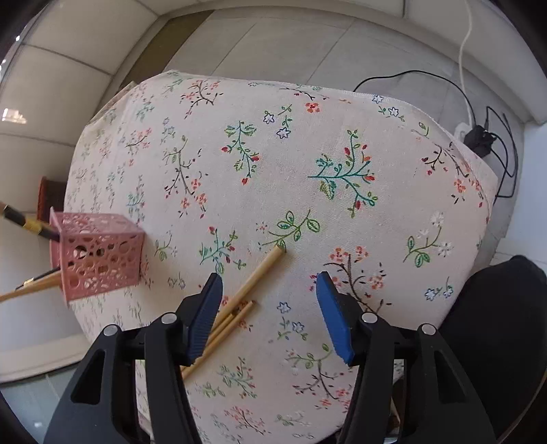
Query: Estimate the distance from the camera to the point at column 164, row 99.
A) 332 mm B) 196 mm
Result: B
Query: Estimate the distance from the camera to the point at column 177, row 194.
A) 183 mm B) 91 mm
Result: A
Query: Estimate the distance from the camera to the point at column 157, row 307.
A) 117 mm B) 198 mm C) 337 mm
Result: B
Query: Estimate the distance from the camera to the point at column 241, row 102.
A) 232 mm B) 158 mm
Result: B
